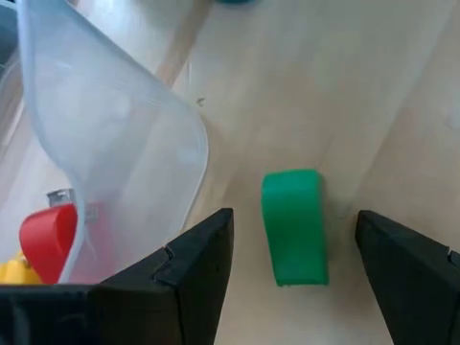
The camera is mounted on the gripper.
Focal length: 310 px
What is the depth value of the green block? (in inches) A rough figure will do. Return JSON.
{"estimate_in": 4}
